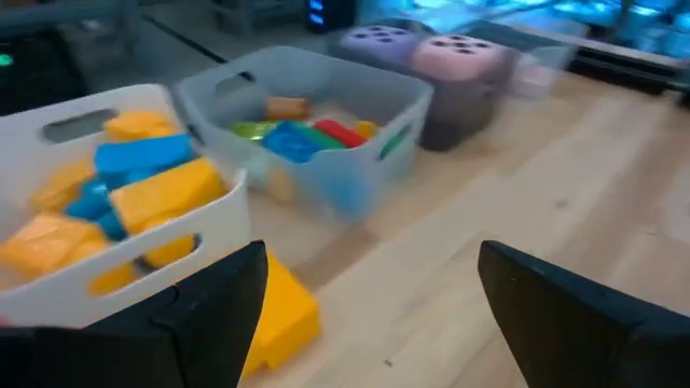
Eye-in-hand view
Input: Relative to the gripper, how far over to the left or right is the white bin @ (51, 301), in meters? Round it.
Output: My estimate is 0.15 m to the left.
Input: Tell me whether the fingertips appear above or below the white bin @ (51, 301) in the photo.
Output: In the photo, the fingertips are above the white bin @ (51, 301).
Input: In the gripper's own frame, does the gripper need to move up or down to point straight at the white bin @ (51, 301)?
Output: The gripper should go down.
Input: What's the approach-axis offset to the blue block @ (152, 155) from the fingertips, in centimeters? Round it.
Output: Roughly 14 cm.
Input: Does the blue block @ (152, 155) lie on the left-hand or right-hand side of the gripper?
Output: Pretty sure it's left.
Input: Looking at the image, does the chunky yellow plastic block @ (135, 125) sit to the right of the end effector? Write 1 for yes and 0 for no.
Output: 0
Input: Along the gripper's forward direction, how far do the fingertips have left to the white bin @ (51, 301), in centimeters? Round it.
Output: 4 cm forward.
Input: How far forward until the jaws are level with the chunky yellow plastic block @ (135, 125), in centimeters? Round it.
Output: 19 cm.
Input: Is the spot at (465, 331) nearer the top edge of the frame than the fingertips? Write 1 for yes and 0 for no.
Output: 0.
